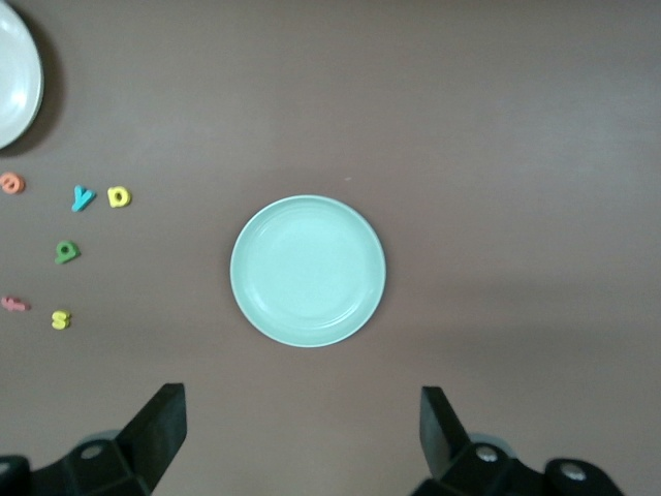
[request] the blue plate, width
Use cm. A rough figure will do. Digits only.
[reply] 20
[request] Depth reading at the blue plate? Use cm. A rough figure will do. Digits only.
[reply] 53
